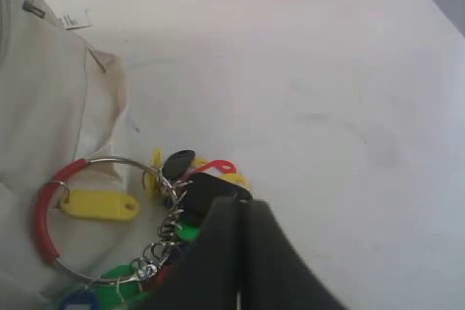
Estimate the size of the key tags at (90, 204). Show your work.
Physical size ≈ 5.0 cm
Edges: (60, 203), (138, 207)
Size in the image = √((138 − 60)² + (207 − 203)²) = 78 px
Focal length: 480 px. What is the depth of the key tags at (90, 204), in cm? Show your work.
Distance = focal length × physical size ÷ size in the image = 480 × 5.0 ÷ 78 = 30.8 cm
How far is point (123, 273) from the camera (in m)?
0.295
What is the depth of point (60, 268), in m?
0.287
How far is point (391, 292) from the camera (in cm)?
29.3
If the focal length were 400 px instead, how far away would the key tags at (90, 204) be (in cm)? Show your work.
Distance = focal length × physical size ÷ size in the image = 400 × 5.0 ÷ 78 = 25.6 cm
